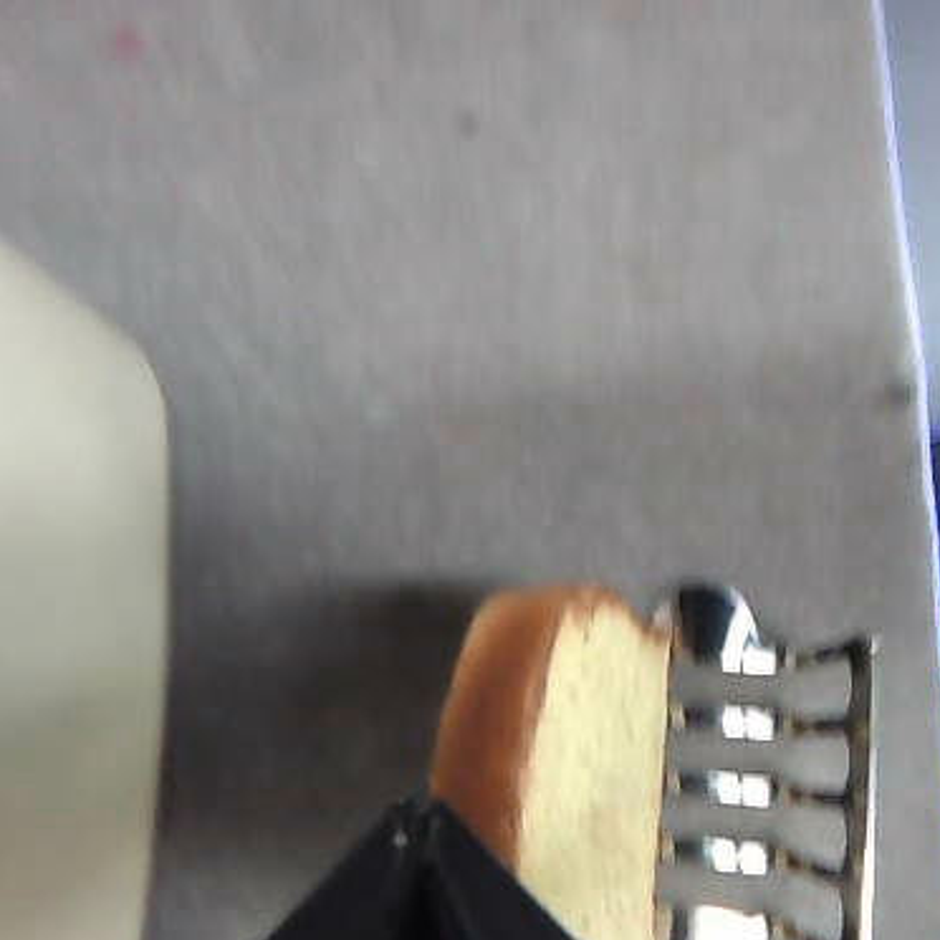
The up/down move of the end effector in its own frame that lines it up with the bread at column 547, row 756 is 2.9 centimetres down.
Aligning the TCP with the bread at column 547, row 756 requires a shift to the right.
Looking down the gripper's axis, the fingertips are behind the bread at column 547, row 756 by 8.4 centimetres.
